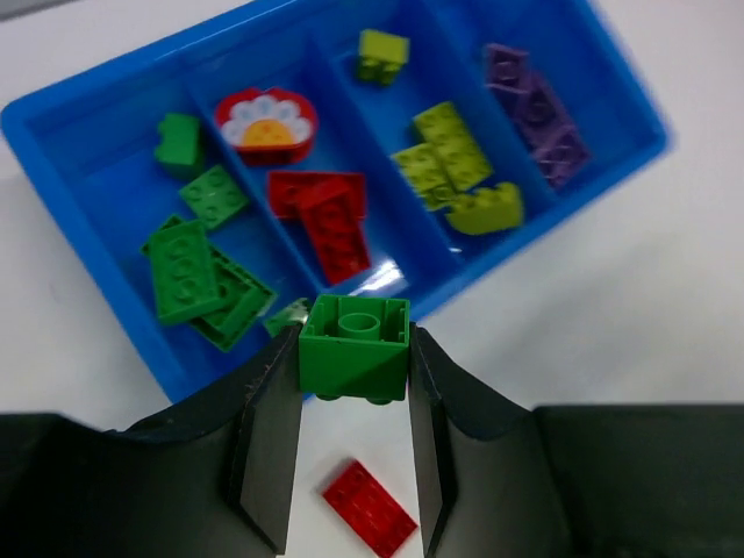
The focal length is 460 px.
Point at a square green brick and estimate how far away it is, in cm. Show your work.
Position in the image: (353, 337)
Opposite edges: (350, 395), (357, 296)
Apparent size = √((357 − 350)² + (395 − 296)²) = 99 px
Actual size ≈ 3.2 cm
Depth = focal length × actual size ÷ apparent size = 460 × 3.2 ÷ 99 = 14.9 cm
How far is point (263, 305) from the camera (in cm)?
27.6
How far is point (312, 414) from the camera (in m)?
0.308
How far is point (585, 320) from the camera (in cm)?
36.3
